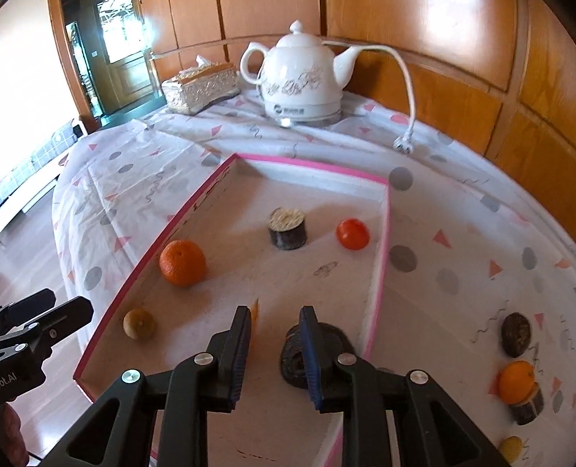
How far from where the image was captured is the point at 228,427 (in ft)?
0.394

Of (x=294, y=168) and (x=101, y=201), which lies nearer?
(x=294, y=168)

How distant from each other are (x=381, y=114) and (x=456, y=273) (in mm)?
326

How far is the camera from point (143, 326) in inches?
5.94

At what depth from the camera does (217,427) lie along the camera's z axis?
11.9cm

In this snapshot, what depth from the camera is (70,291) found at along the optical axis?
0.711 feet

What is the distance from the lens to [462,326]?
0.166 metres

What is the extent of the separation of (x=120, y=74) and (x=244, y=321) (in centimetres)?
460.1

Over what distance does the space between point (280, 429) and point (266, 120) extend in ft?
1.514

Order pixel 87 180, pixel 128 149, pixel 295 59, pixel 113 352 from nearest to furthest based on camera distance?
pixel 113 352
pixel 295 59
pixel 87 180
pixel 128 149

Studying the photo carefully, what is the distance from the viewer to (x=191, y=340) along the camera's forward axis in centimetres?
16.3

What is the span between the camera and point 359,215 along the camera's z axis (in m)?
0.243

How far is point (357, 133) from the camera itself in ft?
1.238

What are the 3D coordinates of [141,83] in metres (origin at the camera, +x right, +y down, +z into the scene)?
(-2.436, -2.634, 2.992)

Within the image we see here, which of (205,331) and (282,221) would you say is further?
(282,221)

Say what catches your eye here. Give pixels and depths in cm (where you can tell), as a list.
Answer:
- pink-rimmed cardboard tray (382, 257): 17.7 cm
- small tomato (353, 233): 20.4 cm
- dark cut stub (288, 229): 20.2 cm
- small yellow fruit (511, 449)
- white kettle (303, 81): 33.6 cm
- small yellow-brown fruit (139, 323): 14.9 cm

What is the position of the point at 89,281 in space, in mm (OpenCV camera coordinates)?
(-223, 50, 201)
